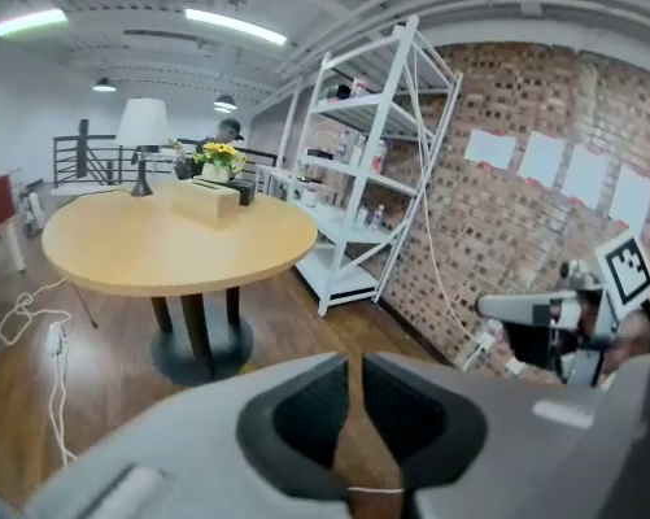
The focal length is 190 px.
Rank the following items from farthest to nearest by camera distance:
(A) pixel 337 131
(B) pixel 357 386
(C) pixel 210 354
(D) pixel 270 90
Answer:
(D) pixel 270 90 → (A) pixel 337 131 → (B) pixel 357 386 → (C) pixel 210 354

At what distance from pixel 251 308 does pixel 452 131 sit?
182.8 centimetres

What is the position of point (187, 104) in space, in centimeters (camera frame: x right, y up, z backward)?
(-337.4, 365.9, -349.7)

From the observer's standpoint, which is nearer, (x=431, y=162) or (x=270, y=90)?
(x=431, y=162)

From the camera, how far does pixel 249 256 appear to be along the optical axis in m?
0.441

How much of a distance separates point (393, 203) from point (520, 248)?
0.972 metres

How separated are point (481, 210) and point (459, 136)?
0.544 meters

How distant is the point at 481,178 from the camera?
0.919 meters

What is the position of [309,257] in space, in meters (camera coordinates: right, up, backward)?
(-0.141, 0.018, -1.772)

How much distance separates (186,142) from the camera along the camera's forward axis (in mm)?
2605

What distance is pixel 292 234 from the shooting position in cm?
63.1

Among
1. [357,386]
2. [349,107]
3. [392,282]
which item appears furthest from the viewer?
[392,282]

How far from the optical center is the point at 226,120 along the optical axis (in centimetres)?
148.3

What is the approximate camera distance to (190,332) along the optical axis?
24.19 inches

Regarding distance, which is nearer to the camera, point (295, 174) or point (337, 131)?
point (295, 174)

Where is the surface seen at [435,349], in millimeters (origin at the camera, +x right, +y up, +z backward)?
(752, -633, -1162)

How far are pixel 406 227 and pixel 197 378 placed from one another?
5.059 ft

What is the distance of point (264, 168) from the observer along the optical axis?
2673mm

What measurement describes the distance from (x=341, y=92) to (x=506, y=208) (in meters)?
1.364

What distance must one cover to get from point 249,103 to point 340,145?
524.3 centimetres

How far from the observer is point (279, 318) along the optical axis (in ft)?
4.055

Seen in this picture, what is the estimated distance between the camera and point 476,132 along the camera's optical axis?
904 millimetres
